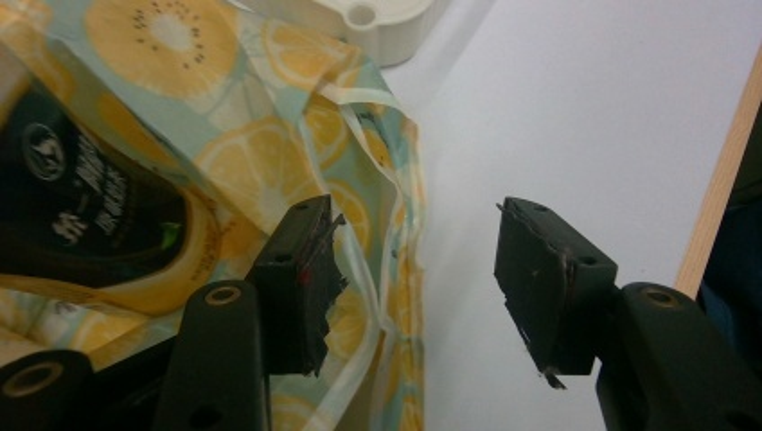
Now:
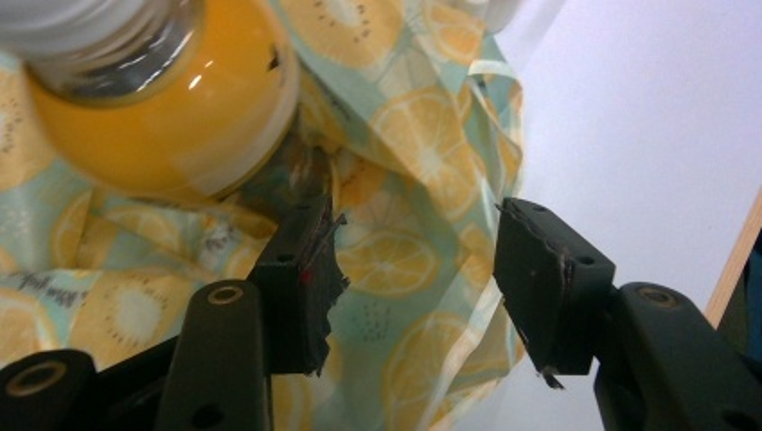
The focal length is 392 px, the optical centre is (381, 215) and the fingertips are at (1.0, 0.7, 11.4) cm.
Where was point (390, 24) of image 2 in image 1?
[227, 47]
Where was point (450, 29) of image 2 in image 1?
[294, 52]
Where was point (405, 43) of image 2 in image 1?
[241, 69]
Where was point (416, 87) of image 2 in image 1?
[254, 117]
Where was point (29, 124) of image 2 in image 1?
out of view
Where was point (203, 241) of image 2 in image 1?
[51, 303]
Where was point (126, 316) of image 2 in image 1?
out of view
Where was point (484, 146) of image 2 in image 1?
[364, 185]
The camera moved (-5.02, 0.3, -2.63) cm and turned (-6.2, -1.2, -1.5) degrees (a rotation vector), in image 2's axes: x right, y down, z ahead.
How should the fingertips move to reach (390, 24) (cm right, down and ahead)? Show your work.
In image 1: (227, 47)
Lens distortion: small
Corrected for the turn = (227, 47) rotated by (6.2, 1.2, 1.5) degrees = (233, -8)
Parallax in x = 233 - 390 = -157 px
Pixels from centre = 233 - 381 = -148 px
Depth = (focal length * move right - pixels from centre * move ahead) / parallax = (392 * (-5.02) - (-148) * (-2.63)) / (-157) = (-1967.84 - 389.24) / (-157) = -2357.08 / (-157) = 15.0 cm
Right of the camera = (x - centre x) * depth / focal length = (390 - 381) * 15.0 / 392 = 0.3 cm
Down from the camera = (y - centre y) * depth / focal length = (24 - 215) * 15.0 / 392 = -7.3 cm
From the fingertips = (right, down, depth) - fingertips = (0.3, -7.3, 15.0) - (1.0, 0.7, 11.4) = (-0.7, -8.0, 3.6) cm
Would the fingertips close on that exact spot? no
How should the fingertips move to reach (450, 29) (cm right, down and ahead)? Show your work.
In image 1: (294, 52)
Lens distortion: small
Corrected for the turn = (294, 52) rotated by (6.2, 1.2, 1.5) degrees = (303, -2)
Parallax in x = 303 - 450 = -147 px
Pixels from centre = 303 - 381 = -78 px
Depth = (focal length * move right - pixels from centre * move ahead) / parallax = (392 * (-5.02) - (-78) * (-2.63)) / (-147) = (-1967.84 - 205.14) / (-147) = -2172.98 / (-147) = 14.8 cm
Right of the camera = (x - centre x) * depth / focal length = (450 - 381) * 14.8 / 392 = 2.6 cm
Down from the camera = (y - centre y) * depth / focal length = (29 - 215) * 14.8 / 392 = -7.0 cm
From the fingertips = (right, down, depth) - fingertips = (2.6, -7.0, 14.8) - (1.0, 0.7, 11.4) = (1.6, -7.7, 3.4) cm
Would the fingertips close on that exact spot? no
